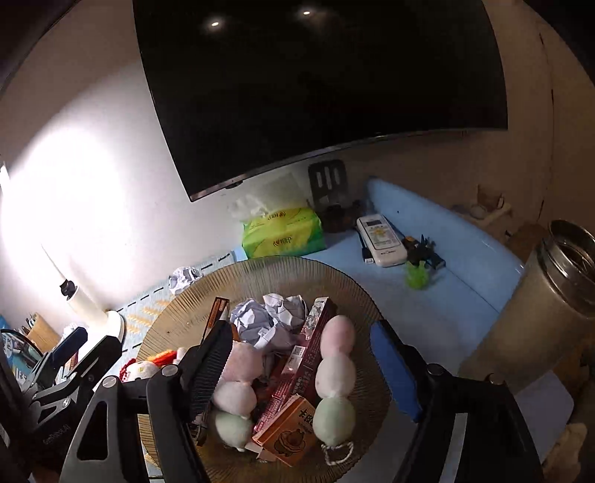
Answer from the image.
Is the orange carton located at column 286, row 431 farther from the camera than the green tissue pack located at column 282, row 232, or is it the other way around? The green tissue pack.
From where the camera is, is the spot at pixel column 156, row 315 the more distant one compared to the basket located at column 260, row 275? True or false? True.
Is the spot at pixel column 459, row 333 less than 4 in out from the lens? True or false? False.
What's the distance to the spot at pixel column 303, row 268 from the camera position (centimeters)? 26.6 cm.
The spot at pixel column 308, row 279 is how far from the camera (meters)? 0.263 m.
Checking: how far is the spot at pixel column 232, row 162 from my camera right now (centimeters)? 26.3 cm.
